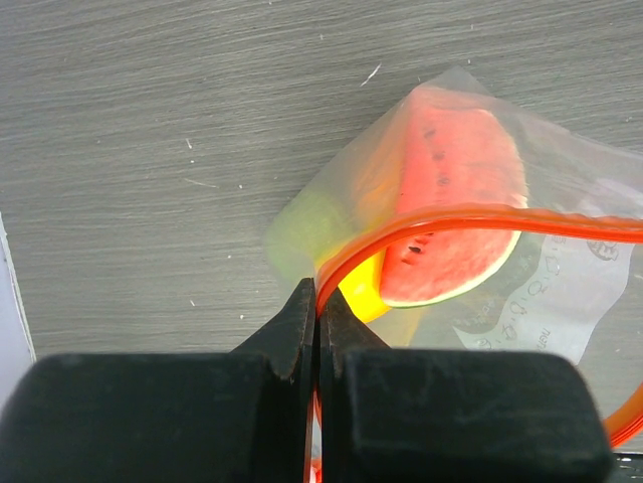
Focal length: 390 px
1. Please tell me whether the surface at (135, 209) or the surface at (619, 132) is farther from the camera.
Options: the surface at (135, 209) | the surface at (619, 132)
the surface at (135, 209)
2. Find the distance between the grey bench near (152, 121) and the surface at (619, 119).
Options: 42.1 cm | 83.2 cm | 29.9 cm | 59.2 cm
42.1 cm
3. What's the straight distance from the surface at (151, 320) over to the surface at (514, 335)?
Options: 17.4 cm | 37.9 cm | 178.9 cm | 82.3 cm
37.9 cm
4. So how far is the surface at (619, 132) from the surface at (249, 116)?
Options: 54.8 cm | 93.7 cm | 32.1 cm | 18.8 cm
32.1 cm
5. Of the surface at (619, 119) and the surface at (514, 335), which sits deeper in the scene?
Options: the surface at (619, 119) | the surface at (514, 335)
the surface at (514, 335)
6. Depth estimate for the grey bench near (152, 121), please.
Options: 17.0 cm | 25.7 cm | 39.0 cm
39.0 cm
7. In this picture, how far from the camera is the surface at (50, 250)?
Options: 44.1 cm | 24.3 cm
44.1 cm
